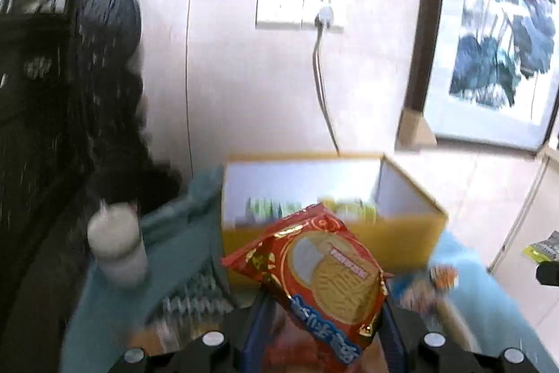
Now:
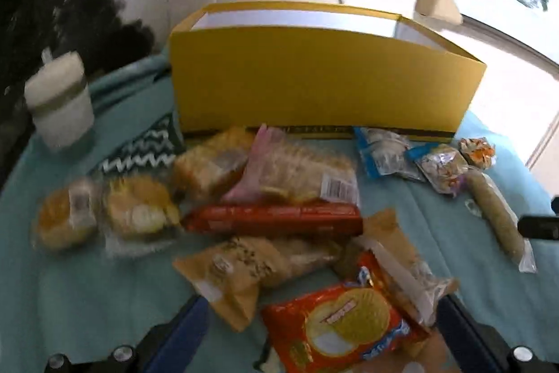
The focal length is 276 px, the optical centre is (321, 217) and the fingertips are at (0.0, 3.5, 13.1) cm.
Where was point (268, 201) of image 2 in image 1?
[303, 341]
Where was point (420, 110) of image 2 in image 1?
[397, 254]
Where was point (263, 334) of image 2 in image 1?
out of view
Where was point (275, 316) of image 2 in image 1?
out of view
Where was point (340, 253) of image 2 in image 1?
[348, 371]
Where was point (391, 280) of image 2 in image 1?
out of view
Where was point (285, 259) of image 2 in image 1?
out of view
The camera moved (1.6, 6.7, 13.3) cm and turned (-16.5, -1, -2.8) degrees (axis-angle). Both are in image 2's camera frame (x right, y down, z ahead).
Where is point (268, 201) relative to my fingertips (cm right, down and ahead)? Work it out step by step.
In image 1: (303, 341)
Lens distortion: too large to triangulate
Depth by eye ≈ 18.7 cm
Right of the camera = (x − centre x) × depth ÷ focal length = (268 − 321) × 18.7 ÷ 276 = -3.6 cm
Down from the camera = (y − centre y) × depth ÷ focal length = (201 − 217) × 18.7 ÷ 276 = -1.1 cm
Offset = (right, down, depth) − fingertips = (-3.6, -1.1, 18.7) − (0.0, 3.5, 13.1) = (-3.6, -4.6, 5.6) cm
Between the fingers? no
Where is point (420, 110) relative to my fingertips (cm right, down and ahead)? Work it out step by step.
In image 1: (397, 254)
Lens distortion: too large to triangulate
Depth by eye ≈ 27.5 cm
Right of the camera ≈ 10.9 cm
Down from the camera ≈ -11.8 cm
Offset = (right, down, depth) − fingertips = (10.9, -11.8, 27.5) − (0.0, 3.5, 13.1) = (10.9, -15.3, 14.4) cm
Between the fingers? no
